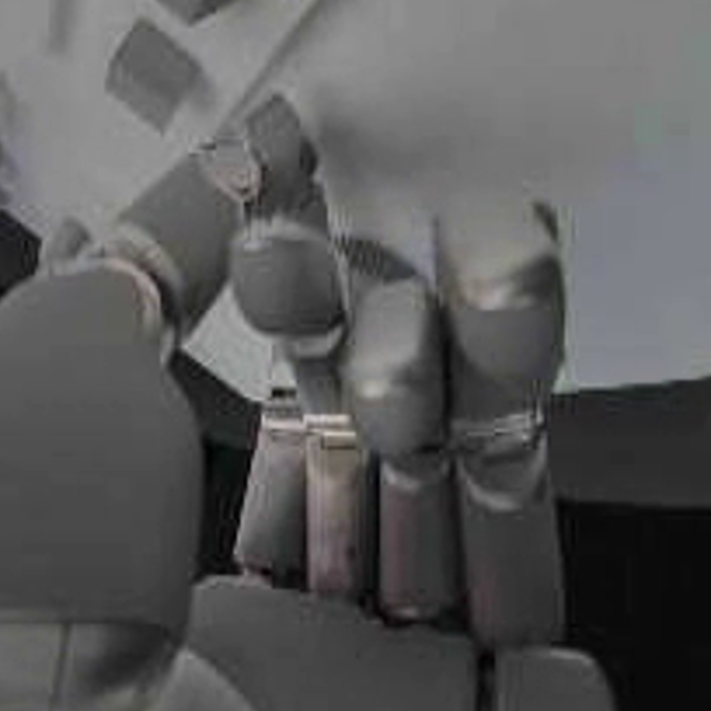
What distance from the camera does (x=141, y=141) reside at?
0.16 m

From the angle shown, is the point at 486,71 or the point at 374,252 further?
the point at 374,252

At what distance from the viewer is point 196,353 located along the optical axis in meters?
0.38

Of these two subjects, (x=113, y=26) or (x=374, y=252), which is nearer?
(x=113, y=26)

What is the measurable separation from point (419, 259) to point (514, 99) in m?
0.07

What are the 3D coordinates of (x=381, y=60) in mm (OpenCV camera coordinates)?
(9, -60, 113)

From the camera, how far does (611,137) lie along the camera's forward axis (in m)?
0.11

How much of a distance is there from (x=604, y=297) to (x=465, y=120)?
0.239ft

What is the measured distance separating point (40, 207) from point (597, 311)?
0.31 metres

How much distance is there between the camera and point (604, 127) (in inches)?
4.22

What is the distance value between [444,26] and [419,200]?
52 millimetres

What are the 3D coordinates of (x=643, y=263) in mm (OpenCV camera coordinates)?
(91, -21, 136)

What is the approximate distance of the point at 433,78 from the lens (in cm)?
11.3

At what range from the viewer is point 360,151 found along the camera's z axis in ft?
0.46

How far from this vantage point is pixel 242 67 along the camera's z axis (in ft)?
0.38

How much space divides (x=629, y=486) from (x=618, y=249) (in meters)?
0.18

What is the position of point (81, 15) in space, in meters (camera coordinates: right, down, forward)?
(-0.087, -0.092, 0.122)

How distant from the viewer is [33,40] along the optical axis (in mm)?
126

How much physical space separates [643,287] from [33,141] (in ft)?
0.90

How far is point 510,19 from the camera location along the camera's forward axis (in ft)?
0.31
